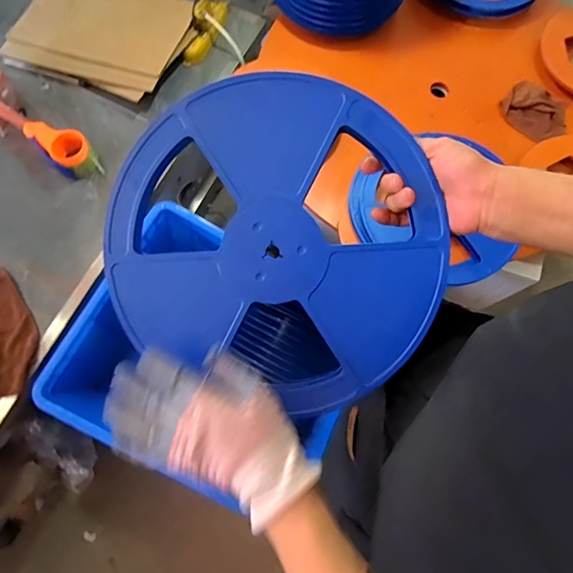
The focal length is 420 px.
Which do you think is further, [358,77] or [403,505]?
[358,77]

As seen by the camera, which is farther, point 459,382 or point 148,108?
point 148,108

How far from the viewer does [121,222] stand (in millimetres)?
413

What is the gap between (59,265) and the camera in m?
0.859

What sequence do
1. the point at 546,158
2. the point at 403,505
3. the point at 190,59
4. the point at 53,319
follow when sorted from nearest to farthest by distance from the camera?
the point at 403,505, the point at 53,319, the point at 546,158, the point at 190,59

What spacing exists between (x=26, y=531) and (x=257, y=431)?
118.5 centimetres

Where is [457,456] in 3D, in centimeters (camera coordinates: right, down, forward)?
(10.5, 10.4, 25.9)

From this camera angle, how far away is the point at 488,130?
98.4cm

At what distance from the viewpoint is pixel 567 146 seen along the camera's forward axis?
0.939 m

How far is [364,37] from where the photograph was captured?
103.3cm

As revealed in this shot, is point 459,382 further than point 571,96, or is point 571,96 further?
point 571,96

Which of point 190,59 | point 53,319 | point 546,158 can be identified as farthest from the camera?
point 190,59

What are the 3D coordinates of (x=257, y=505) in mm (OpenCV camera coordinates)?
(-23, 173, 334)

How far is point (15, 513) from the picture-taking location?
1060 millimetres

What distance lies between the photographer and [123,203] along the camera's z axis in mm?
412

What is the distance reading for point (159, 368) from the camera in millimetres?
364

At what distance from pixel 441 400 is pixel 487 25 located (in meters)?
1.101

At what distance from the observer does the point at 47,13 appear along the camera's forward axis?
1051 mm

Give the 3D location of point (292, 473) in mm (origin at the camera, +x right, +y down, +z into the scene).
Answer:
(5, 145, 328)

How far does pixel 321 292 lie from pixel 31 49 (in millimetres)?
1106

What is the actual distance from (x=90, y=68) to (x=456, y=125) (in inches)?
35.05

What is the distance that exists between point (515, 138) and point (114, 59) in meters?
0.957

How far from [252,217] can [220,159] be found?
0.202 feet
